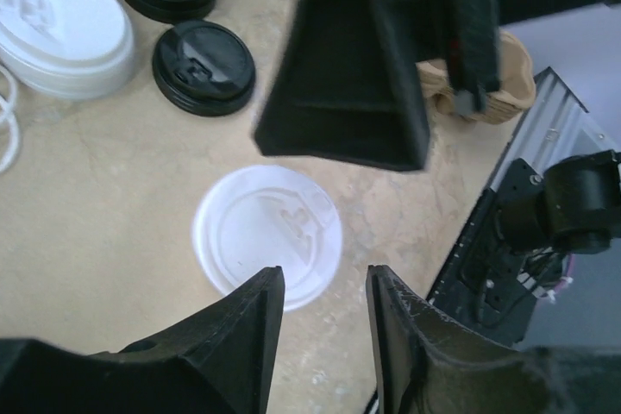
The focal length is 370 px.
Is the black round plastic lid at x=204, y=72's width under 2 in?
No
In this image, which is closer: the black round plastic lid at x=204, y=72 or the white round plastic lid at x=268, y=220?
The white round plastic lid
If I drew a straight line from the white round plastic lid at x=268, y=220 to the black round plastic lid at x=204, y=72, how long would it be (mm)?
186 mm
